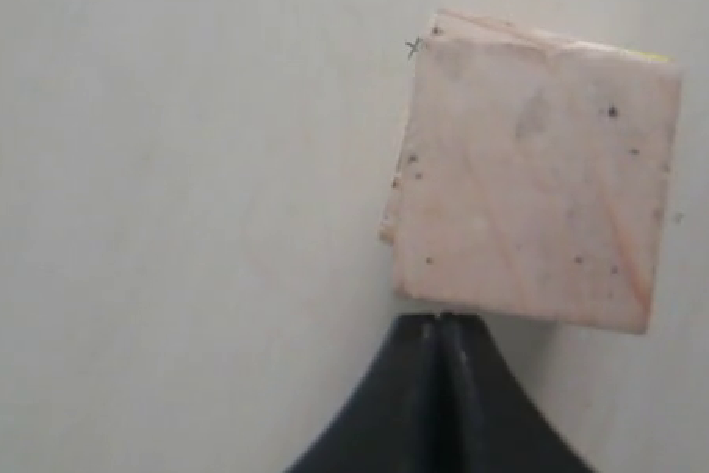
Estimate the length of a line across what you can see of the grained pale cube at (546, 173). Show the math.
True size ≈ 3.9 cm
Edge pixels: (401, 151), (666, 192)
Apparent size = √((666 − 401)² + (192 − 151)²) = 268 px
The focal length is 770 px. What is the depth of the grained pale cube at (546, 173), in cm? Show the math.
Distance = focal length × true size / apparent size = 770 × 3.9 / 268 = 11.2 cm
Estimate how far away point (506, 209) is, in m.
0.113
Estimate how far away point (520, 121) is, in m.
0.113
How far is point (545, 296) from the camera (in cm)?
11.3
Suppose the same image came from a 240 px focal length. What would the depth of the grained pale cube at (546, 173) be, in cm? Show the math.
Distance = focal length × true size / apparent size = 240 × 3.9 / 268 = 3.5 cm
